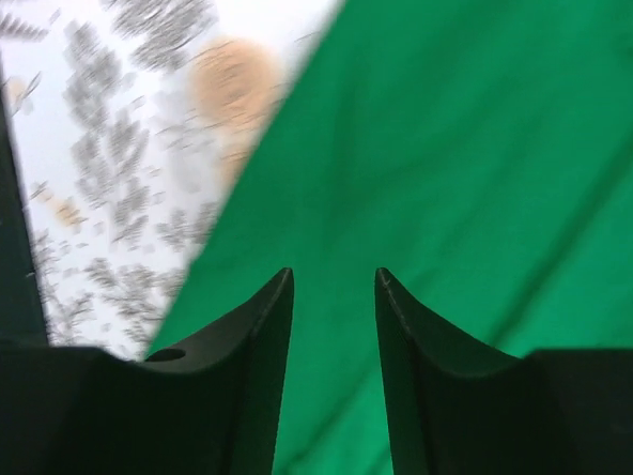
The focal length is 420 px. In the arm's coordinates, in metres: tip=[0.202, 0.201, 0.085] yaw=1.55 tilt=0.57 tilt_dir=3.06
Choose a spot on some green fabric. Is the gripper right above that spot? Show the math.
Green fabric: at (473, 140)
Spot straight below the gripper: (330, 218)
Offset right in the picture ~ 0.069 m
Offset up in the picture ~ 0.040 m
Picture right, in the arm's axes = (cos(yaw), sin(yaw)) = (cos(1.55), sin(1.55)) = (0.021, 1.000)
Picture up, in the arm's axes = (-sin(yaw), cos(yaw)) = (-1.000, 0.021)
Move = offset right * picture right + offset up * picture up = 0.069 * (0.021, 1.000) + 0.040 * (-1.000, 0.021) = (-0.039, 0.070) m
Goal = tip + move = (0.202, 0.201) + (-0.039, 0.070) = (0.163, 0.271) m
Length of the move = sqrt((-0.039)**2 + 0.070**2) = 0.080 m
Lined up (within 0.02 m)? 0.080 >= 0.02, so no
